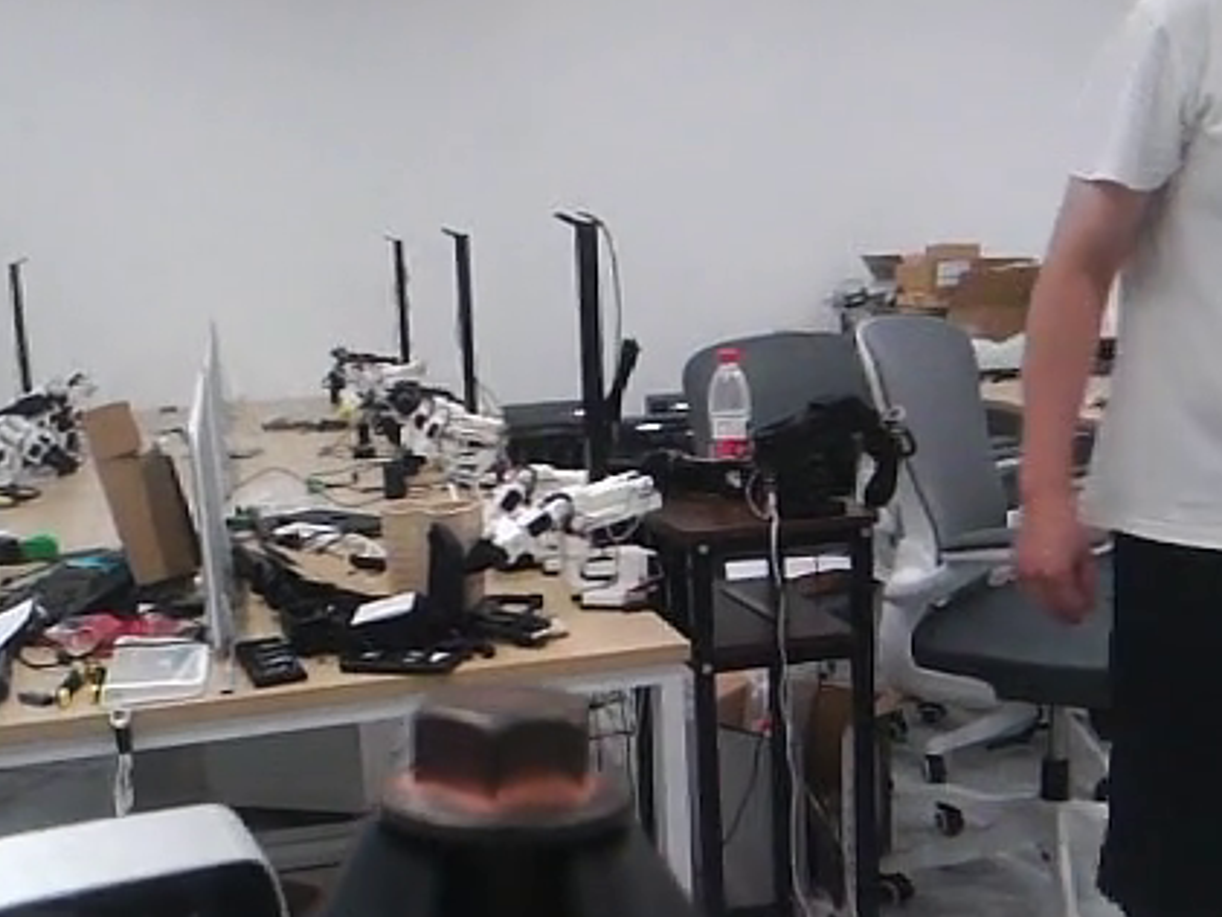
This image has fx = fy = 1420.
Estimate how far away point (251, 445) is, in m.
3.697
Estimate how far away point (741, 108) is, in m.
4.157
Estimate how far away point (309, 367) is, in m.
4.137
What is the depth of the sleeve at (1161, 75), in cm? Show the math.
Real size ~ 10.5 cm
Opposite edges: (1096, 69), (1203, 80)
Size in the image = sqrt((1203 - 1096)**2 + (80 - 69)**2) = 108 px
Distance = focal length * real size / size in the image = 1420 * 10.5 / 108 = 138.1 cm
